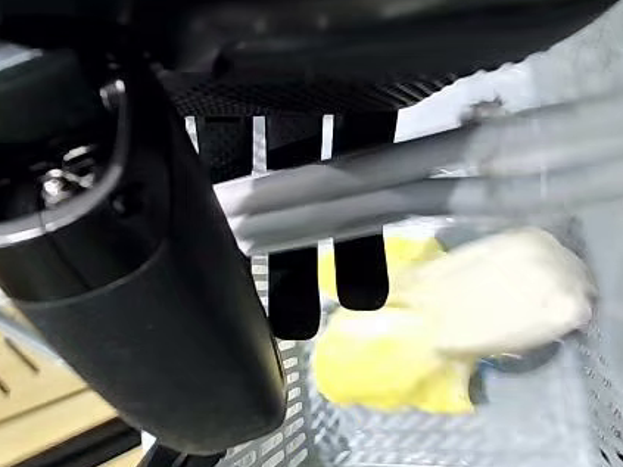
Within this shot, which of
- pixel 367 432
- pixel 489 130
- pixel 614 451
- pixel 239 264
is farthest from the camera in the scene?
pixel 367 432

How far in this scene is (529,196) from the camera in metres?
0.10

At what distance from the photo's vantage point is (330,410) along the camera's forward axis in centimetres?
39.6

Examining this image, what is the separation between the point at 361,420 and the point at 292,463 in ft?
0.23

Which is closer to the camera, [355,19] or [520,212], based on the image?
[355,19]

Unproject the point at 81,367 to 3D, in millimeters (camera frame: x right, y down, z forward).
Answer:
(-35, 21, 64)

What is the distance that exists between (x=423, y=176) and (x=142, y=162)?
0.06 metres

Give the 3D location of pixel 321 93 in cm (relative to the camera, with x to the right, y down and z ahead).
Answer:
(0.1, -2.1, 6.7)

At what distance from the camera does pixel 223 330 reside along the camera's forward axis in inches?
2.71

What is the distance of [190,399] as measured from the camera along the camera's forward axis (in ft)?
0.25

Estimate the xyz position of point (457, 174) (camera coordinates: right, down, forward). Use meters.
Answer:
(0.029, -0.012, 0.095)

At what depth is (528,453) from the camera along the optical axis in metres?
0.35

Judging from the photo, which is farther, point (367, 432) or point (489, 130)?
point (367, 432)

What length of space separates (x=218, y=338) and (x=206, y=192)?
0.077ft

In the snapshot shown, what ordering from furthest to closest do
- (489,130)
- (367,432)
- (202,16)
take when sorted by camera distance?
(367,432), (489,130), (202,16)

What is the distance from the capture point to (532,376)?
0.35 meters

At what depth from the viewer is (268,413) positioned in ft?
0.30

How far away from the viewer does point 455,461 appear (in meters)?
0.37

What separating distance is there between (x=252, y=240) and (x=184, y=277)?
0.04 meters

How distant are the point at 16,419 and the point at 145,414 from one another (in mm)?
1132

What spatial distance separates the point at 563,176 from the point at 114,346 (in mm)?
95

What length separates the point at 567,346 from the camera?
0.34 m
